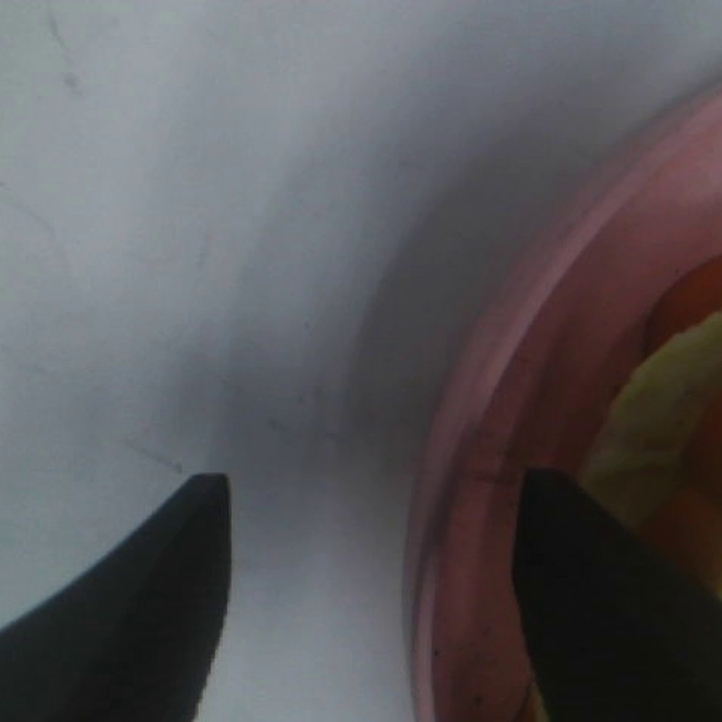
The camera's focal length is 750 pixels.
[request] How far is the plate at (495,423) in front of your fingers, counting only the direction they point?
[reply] Approx. 1.6 centimeters
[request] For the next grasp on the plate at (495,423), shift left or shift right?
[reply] Right
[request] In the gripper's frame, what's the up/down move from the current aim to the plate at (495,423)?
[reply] Up: 1.0 centimeters
